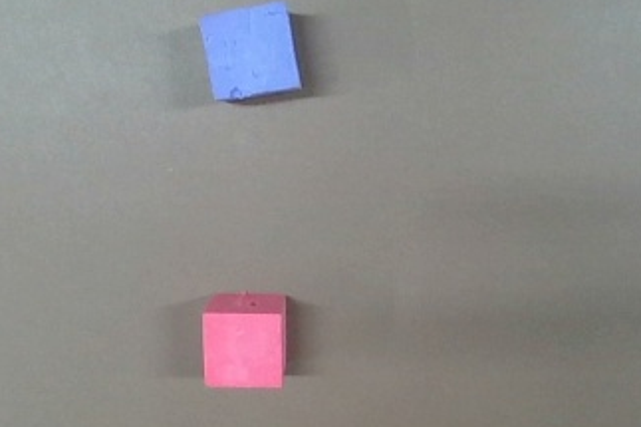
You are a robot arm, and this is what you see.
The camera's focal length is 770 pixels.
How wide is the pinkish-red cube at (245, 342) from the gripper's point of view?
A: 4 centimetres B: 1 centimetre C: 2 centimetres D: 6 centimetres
D
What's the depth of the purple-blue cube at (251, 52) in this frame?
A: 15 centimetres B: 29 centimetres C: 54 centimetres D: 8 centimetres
C
